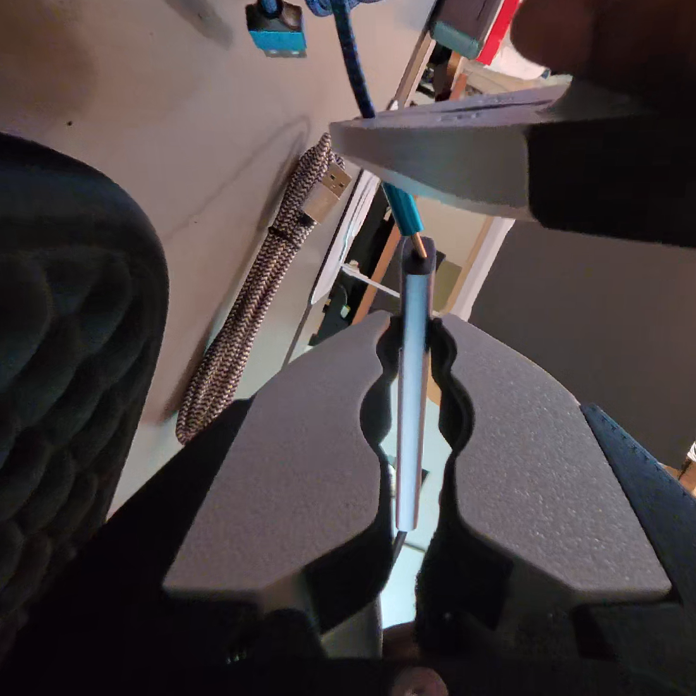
How far is point x=44, y=538 from where the picture was taken? (Unit: centimetres) Round it. Number only.
12
Which is the closer of the two, point x=323, y=349 or point x=529, y=107?
point x=529, y=107
Compute the depth of point x=295, y=164 in camera coordinates. (Unit: centimetres) Round it. Number only.
27
Need depth of point x=17, y=333 from the camera. (Unit: centimetres) Round it. Number only.
8
